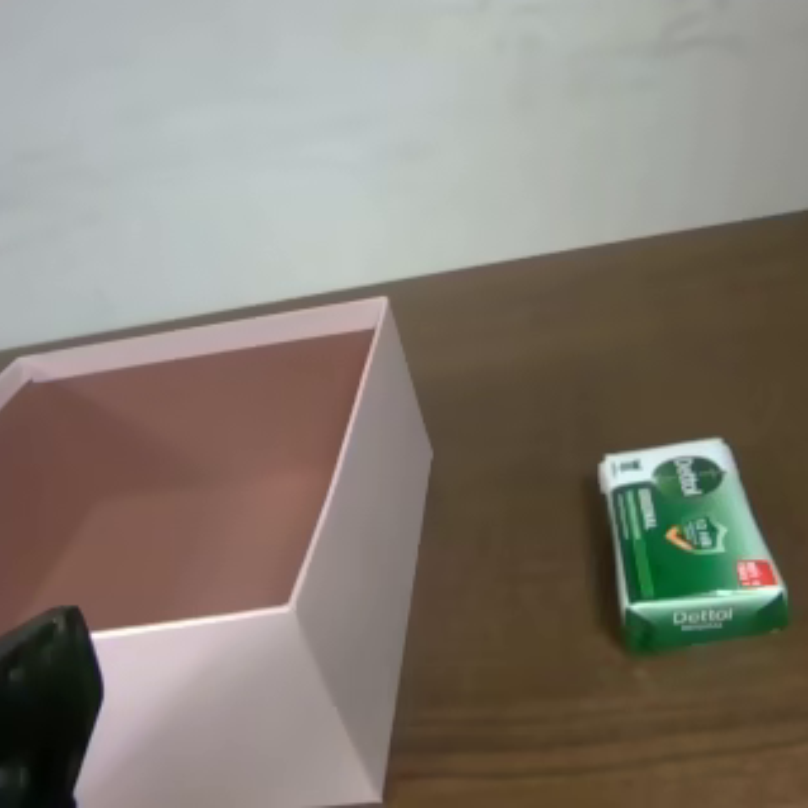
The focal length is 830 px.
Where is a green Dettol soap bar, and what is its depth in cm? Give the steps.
Location: (697, 576)
Edge pixels: (616, 556), (758, 532)
Span in pixels = √((758 - 616)² + (556 - 532)²) = 144 px
Real span ≈ 5.3 cm
Distance = focal length × real span / span in pixels = 830 × 5.3 / 144 = 30.5 cm
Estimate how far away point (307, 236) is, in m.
0.632
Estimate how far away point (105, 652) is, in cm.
22.5
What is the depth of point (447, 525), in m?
0.379
